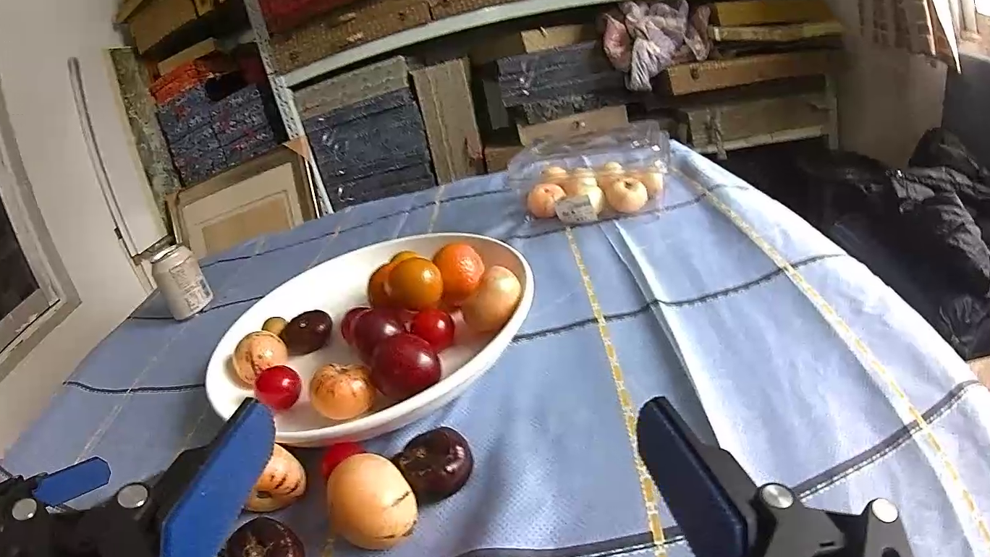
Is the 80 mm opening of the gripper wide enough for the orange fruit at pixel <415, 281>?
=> Yes
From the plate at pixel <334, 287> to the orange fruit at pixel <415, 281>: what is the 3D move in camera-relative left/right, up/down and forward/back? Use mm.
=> 89 mm right, 7 mm up and 121 mm back
